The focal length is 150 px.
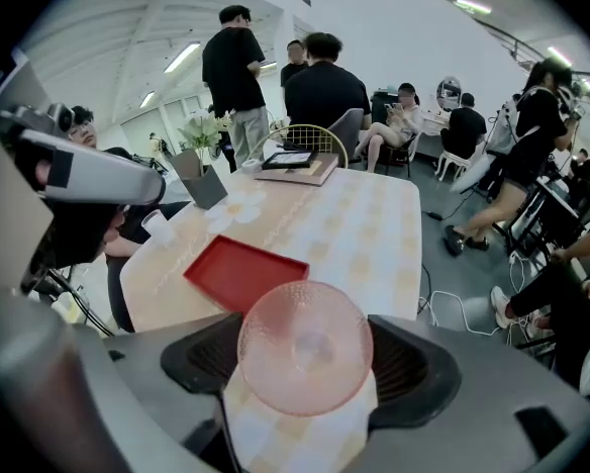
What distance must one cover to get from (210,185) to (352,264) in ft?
1.327

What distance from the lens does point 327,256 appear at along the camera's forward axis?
231 millimetres

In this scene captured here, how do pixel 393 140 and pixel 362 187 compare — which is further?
pixel 393 140

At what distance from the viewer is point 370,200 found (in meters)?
0.308

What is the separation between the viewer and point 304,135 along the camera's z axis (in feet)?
2.516

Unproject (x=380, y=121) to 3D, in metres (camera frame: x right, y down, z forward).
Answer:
(1.109, -1.539, 1.562)

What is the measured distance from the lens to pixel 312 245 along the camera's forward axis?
251 millimetres

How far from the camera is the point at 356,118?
70.9 cm

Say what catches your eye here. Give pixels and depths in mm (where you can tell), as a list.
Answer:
- flat red tray (243,272): 230 mm
- translucent pink cup (303,349)

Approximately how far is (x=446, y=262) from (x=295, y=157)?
3.913 feet

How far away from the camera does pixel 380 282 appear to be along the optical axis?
18.4 cm

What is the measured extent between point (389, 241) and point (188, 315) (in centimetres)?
34.3

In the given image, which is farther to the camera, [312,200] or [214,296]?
[312,200]

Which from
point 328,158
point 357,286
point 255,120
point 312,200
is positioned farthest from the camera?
point 255,120

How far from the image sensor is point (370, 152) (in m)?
1.435

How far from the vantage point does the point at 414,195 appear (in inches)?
11.80

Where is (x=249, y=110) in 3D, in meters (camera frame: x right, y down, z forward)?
(-0.337, -0.880, 0.878)

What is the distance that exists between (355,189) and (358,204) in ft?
0.206
